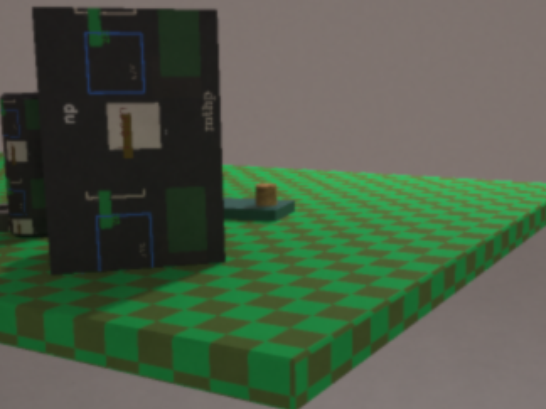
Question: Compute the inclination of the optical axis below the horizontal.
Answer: 9 deg

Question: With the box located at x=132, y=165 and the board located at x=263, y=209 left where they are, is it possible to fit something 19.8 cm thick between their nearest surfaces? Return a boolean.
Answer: false

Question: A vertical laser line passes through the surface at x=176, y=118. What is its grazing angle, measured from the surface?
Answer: 0 deg

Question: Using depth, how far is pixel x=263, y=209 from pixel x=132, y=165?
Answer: 22.4 cm

